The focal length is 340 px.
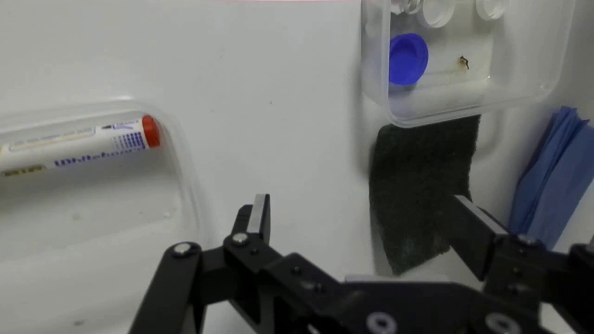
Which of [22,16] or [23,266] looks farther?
[23,266]

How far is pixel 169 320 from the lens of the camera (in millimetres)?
80

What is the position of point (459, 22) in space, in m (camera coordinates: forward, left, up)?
(0.286, -0.135, 0.123)

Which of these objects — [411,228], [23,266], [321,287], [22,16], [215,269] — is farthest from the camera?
[411,228]

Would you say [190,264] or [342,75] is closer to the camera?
[190,264]

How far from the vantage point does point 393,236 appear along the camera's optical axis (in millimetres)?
333

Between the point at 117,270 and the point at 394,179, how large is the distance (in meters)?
0.240

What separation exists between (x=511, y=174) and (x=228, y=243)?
0.373 m

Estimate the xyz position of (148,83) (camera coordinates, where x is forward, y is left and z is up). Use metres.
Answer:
(0.216, 0.095, 0.054)

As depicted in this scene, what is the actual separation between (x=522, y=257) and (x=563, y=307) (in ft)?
0.099

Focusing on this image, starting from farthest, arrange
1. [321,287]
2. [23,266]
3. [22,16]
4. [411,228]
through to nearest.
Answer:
[411,228] → [23,266] → [22,16] → [321,287]

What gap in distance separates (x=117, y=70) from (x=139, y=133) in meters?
0.042

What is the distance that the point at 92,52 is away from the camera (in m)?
0.200

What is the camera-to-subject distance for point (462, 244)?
14.8cm

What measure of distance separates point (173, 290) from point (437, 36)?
0.282 m

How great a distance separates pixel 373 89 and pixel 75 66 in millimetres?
195

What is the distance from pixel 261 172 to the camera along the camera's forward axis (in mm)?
265

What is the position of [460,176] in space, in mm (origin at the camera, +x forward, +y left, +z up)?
(346, -165, -8)

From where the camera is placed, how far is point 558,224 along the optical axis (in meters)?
0.423

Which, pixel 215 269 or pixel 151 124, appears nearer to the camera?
pixel 215 269

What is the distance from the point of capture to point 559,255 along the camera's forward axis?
4.82 inches

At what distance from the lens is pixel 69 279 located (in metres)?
0.238

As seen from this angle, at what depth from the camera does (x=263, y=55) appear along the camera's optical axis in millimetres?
237
